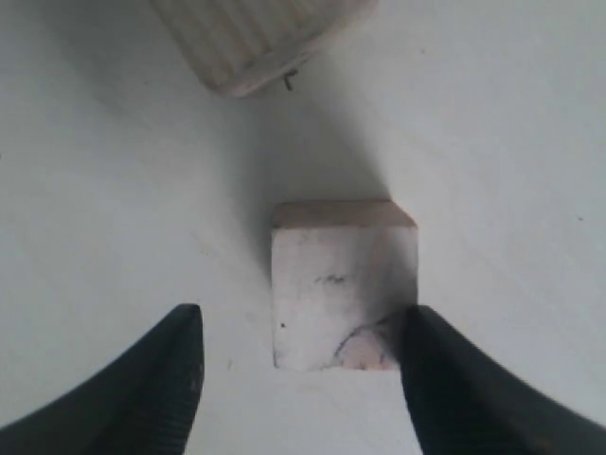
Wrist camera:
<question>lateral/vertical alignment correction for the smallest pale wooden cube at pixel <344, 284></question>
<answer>Right 0.5 in; up 0.5 in</answer>
